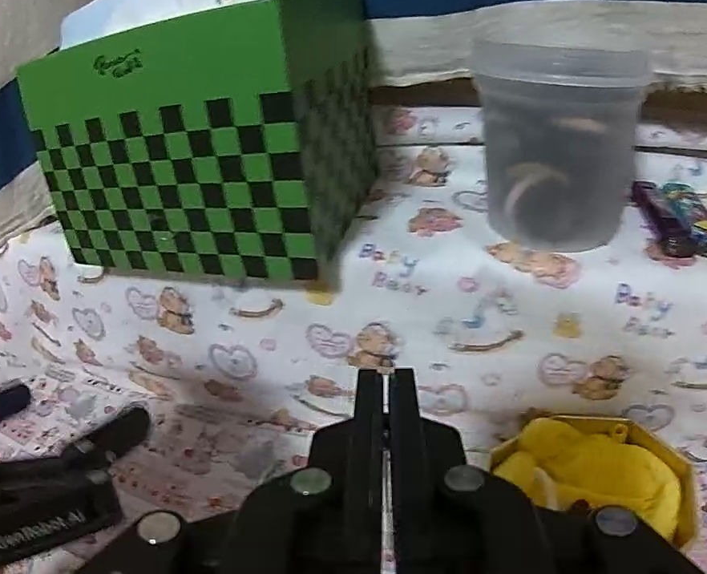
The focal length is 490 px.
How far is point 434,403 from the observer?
0.934 feet

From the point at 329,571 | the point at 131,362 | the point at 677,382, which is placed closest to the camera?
the point at 329,571

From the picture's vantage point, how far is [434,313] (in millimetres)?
253

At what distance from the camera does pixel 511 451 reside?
260 millimetres

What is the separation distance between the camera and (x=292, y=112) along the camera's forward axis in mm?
190

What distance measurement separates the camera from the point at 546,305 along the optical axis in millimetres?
230

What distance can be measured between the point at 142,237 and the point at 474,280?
7.00 inches

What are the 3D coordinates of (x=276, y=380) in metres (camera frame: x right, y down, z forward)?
(-0.050, 0.060, 0.310)

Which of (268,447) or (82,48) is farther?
(268,447)

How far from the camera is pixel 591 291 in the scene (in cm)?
21.7

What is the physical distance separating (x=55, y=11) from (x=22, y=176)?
0.128 metres

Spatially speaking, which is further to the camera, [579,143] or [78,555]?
[78,555]

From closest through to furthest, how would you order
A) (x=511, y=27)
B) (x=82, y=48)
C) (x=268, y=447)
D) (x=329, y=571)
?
(x=329, y=571) → (x=82, y=48) → (x=511, y=27) → (x=268, y=447)

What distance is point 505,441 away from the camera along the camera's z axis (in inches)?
11.38

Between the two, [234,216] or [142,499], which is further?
[142,499]

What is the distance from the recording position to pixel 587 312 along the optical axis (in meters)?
0.223

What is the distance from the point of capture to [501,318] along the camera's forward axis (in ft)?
0.804

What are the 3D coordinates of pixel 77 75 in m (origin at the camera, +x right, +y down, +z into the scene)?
(-0.142, -0.103, 0.203)

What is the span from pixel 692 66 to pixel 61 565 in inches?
18.89

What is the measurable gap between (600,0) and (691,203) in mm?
133

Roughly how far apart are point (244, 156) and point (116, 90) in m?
0.076

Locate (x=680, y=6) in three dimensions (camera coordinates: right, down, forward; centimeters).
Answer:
(17.5, -14.9, 18.8)

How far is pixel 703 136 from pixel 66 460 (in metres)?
0.394
